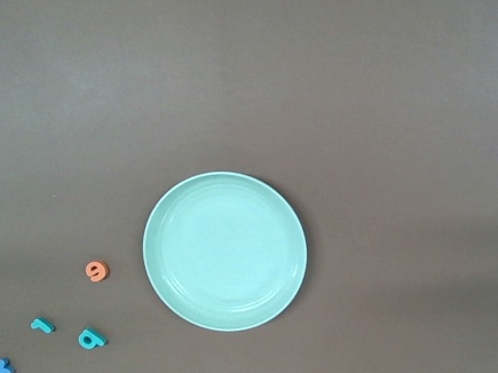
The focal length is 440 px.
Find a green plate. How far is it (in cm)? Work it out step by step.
Position in the image: (226, 251)
Edges: (143, 251), (307, 251)
Size in the image = 307 - 143 = 164 px
True size ≈ 19.9 cm
Depth = focal length * true size / size in the image = 440 * 19.9 / 164 = 53.4 cm
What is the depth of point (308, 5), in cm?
49.5
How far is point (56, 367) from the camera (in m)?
0.606
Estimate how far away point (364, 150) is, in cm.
52.8
